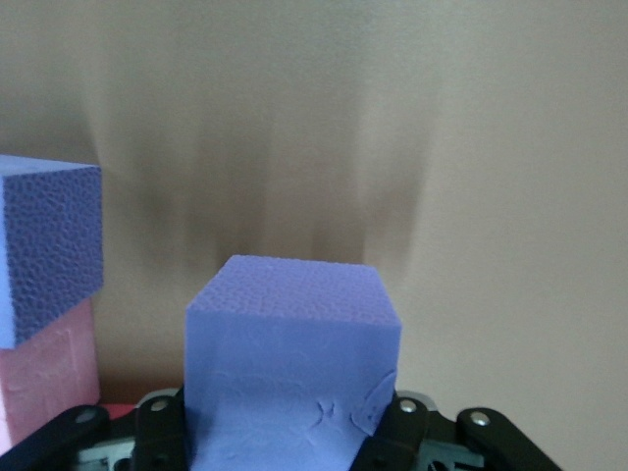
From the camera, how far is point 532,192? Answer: 18.2 cm
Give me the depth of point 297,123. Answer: 17.2 cm
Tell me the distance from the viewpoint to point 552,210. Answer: 18.4 cm
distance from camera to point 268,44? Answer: 16.4 cm
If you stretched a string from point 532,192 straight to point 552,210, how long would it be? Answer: 1.4 cm
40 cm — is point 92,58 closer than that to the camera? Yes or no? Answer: yes
